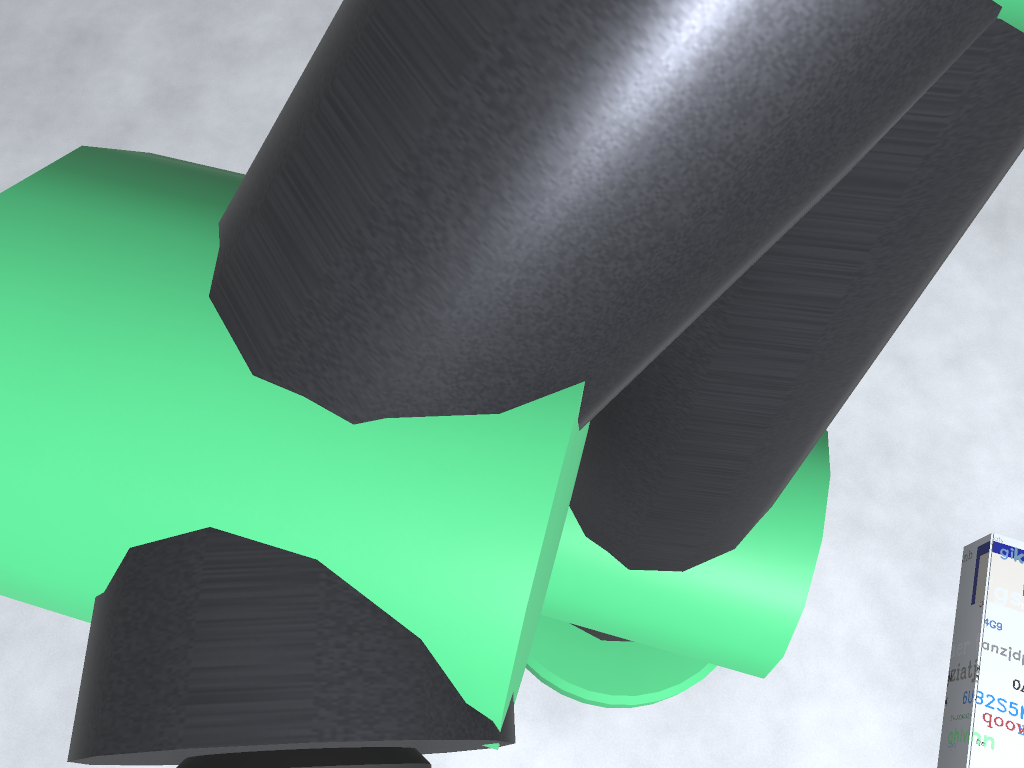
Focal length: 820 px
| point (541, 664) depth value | 42 cm |
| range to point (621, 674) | 42 cm |
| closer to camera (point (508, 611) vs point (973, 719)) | point (508, 611) |
